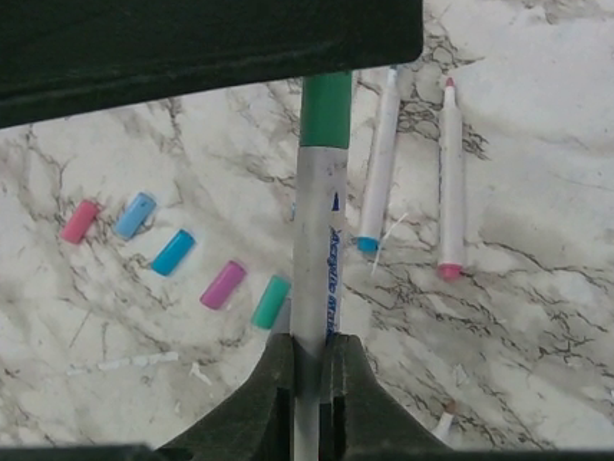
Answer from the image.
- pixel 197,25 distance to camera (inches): 3.2
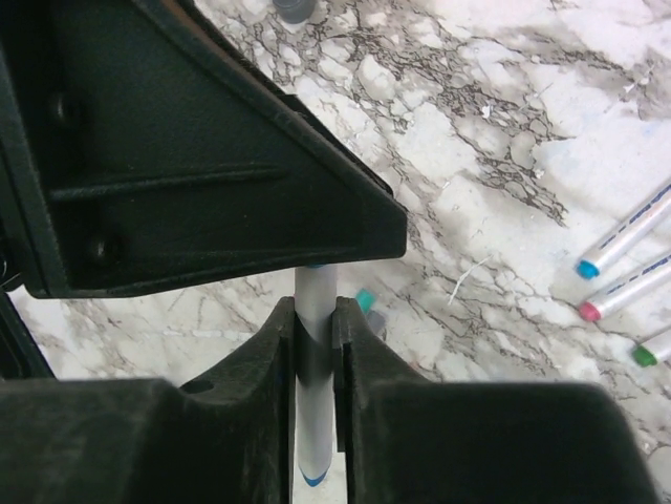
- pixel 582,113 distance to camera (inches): 10.4
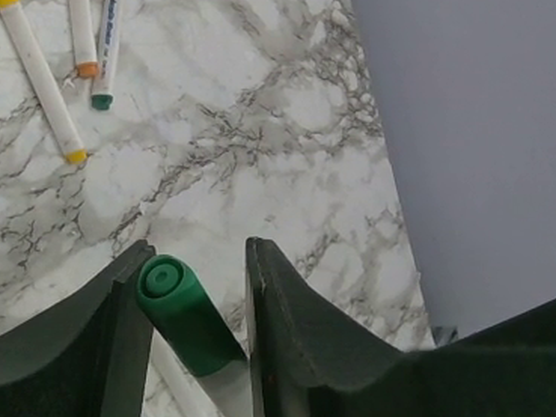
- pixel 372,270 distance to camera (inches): 24.8
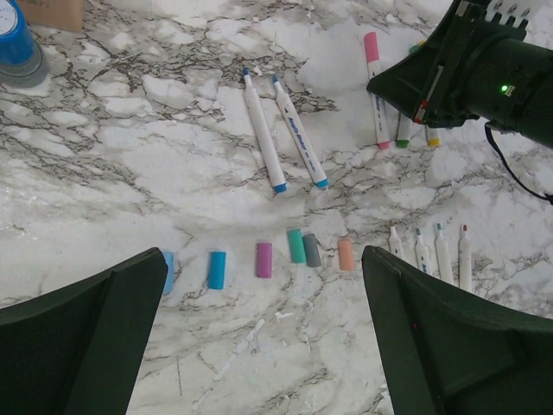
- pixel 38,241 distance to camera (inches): 9.0
